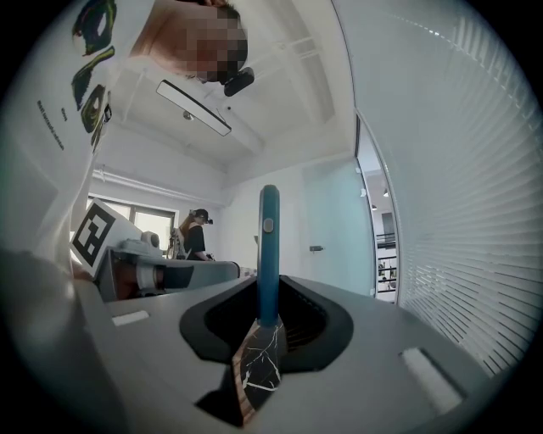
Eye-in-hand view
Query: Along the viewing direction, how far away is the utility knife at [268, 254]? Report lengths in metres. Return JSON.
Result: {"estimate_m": 0.09}
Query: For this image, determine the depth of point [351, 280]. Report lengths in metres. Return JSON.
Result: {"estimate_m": 1.56}
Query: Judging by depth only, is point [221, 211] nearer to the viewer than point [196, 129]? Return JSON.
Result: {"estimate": false}
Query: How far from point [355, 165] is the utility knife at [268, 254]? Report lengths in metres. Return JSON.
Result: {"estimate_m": 2.39}
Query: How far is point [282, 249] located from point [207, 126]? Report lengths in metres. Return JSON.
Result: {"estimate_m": 2.88}
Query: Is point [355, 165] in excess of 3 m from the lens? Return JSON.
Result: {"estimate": false}
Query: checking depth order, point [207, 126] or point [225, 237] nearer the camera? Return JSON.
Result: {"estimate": "point [207, 126]"}
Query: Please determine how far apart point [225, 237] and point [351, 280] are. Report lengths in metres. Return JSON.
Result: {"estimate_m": 2.70}
